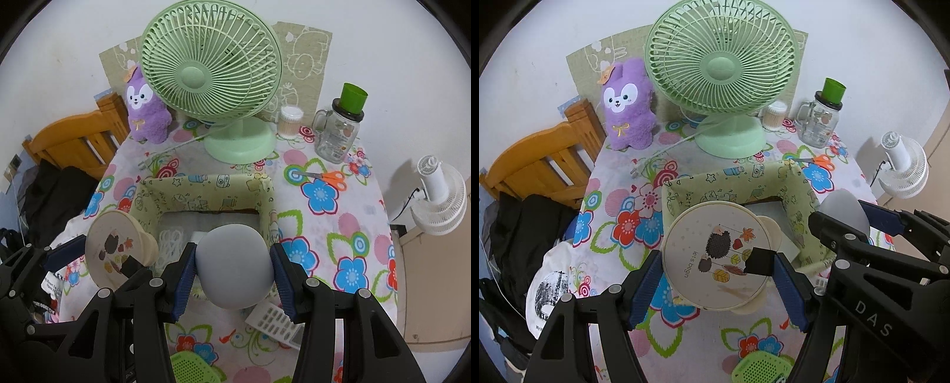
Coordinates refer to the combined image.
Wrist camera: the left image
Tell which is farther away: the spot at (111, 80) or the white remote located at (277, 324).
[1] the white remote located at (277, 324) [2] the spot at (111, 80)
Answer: 2
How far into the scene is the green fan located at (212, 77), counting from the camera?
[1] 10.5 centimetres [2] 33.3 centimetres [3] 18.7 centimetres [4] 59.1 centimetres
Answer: 3
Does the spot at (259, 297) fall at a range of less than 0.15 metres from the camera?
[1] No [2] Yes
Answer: 2
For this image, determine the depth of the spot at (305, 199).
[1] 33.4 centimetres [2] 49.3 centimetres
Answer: 1
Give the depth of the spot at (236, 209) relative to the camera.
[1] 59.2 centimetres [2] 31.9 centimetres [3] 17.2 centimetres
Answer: 2
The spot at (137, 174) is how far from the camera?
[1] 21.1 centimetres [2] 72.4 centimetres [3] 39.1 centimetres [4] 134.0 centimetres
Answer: 3
